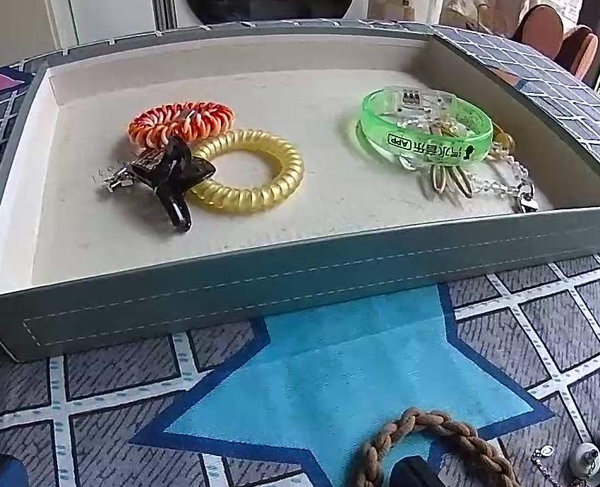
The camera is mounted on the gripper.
In this image, is the spot at (460,450) over 6 centimetres away from the camera? Yes or no?
=> yes
Compute the depth of the spot at (260,93) in camera coordinates. Reply in plain English.
=> Estimated at 26.5 centimetres.
Say which is nearer to the lens: the spot at (378,359) or the spot at (246,3). Reply in plain English.
=> The spot at (378,359) is closer.
The spot at (485,448) closer than the spot at (44,201)? Yes or no?
=> yes
What's the range from the camera to the spot at (558,440)? Reply in plain English.
=> 12.4 centimetres, roughly.
